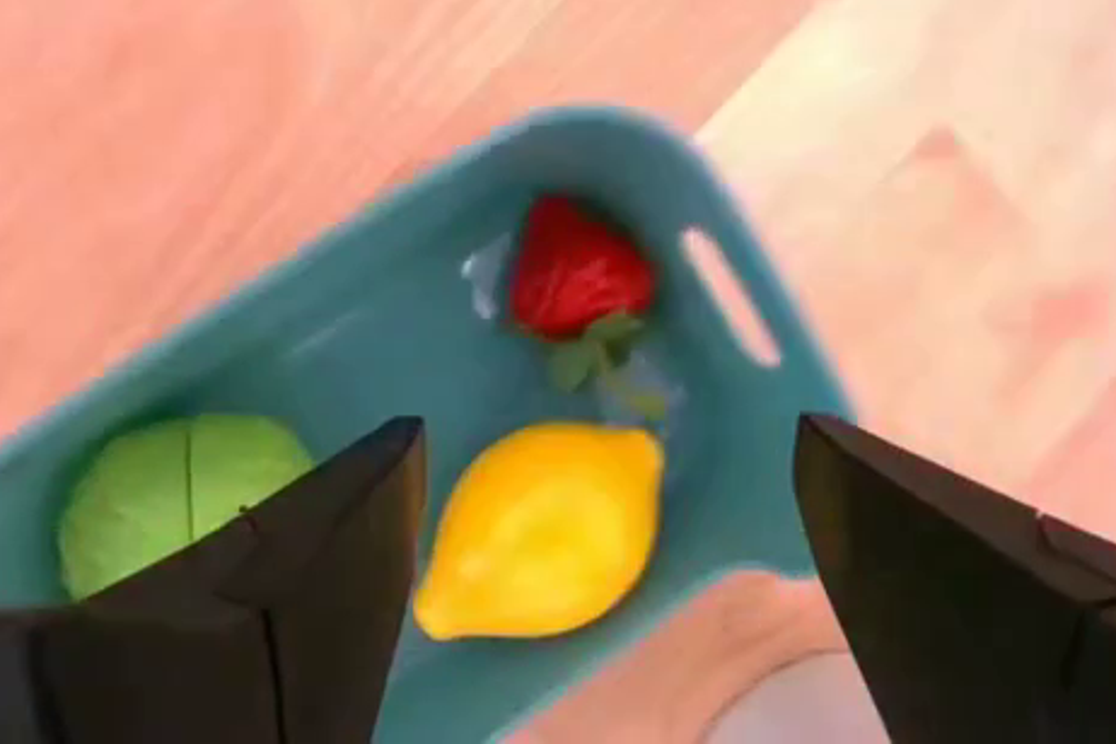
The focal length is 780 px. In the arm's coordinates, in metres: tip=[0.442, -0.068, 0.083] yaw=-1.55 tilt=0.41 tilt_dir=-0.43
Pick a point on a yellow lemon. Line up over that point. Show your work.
Yellow lemon: at (547, 530)
Where the gripper would land: (513, 393)
Offset right in the image ≈ 0.001 m
Offset up in the image ≈ -0.024 m
Image right, in the arm's axes = (cos(yaw), sin(yaw)) = (cos(-1.55), sin(-1.55)) = (0.021, -1.000)
Image up, in the arm's axes = (-sin(yaw), cos(yaw)) = (1.000, 0.021)
Move = offset right × image right + offset up × image up = 0.001 × (0.021, -1.000) + (-0.024) × (1.000, 0.021) = (-0.024, -0.002) m
Goal = tip + move = (0.442, -0.068) + (-0.024, -0.002) = (0.418, -0.070) m
Distance to move = √((-0.024)² + (-0.002)²) = 0.024 m
Lined up before moving (within 0.02 m)? 0.024 ≥ 0.02, so no
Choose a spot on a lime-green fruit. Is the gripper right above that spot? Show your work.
Lime-green fruit: at (182, 469)
Where the gripper would land: (513, 393)
Offset right in the image ≈ -0.069 m
Offset up in the image ≈ -0.012 m
Image right, in the arm's axes = (cos(yaw), sin(yaw)) = (cos(-1.55), sin(-1.55)) = (0.021, -1.000)
Image up, in the arm's axes = (-sin(yaw), cos(yaw)) = (1.000, 0.021)
Move = offset right × image right + offset up × image up = -0.069 × (0.021, -1.000) + (-0.012) × (1.000, 0.021) = (-0.013, 0.069) m
Goal = tip + move = (0.442, -0.068) + (-0.013, 0.069) = (0.429, 0.001) m
Distance to move = √((-0.013)² + 0.069²) = 0.070 m
Lined up (within 0.02 m)? 0.070 ≥ 0.02, so no
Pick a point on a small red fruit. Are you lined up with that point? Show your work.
Small red fruit: at (585, 281)
Where the gripper would land: (513, 393)
Offset right in the image ≈ 0.011 m
Offset up in the image ≈ 0.027 m
Image right, in the arm's axes = (cos(yaw), sin(yaw)) = (cos(-1.55), sin(-1.55)) = (0.021, -1.000)
Image up, in the arm's axes = (-sin(yaw), cos(yaw)) = (1.000, 0.021)
Move = offset right × image right + offset up × image up = 0.011 × (0.021, -1.000) + 0.027 × (1.000, 0.021) = (0.027, -0.010) m
Goal = tip + move = (0.442, -0.068) + (0.027, -0.010) = (0.469, -0.078) m
Distance to move = √(0.027² + (-0.010)²) = 0.029 m
Lined up (within 0.02 m)? 0.029 ≥ 0.02, so no
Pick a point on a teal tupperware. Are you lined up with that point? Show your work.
Teal tupperware: at (365, 334)
Where the gripper would land: (513, 393)
Offset right in the image ≈ -0.036 m
Offset up in the image ≈ 0.015 m
Image right, in the arm's axes = (cos(yaw), sin(yaw)) = (cos(-1.55), sin(-1.55)) = (0.021, -1.000)
Image up, in the arm's axes = (-sin(yaw), cos(yaw)) = (1.000, 0.021)
Move = offset right × image right + offset up × image up = -0.036 × (0.021, -1.000) + 0.015 × (1.000, 0.021) = (0.014, 0.036) m
Goal = tip + move = (0.442, -0.068) + (0.014, 0.036) = (0.456, -0.032) m
Distance to move = √(0.014² + 0.036²) = 0.039 m
Lined up (within 0.02 m)? 0.039 ≥ 0.02, so no
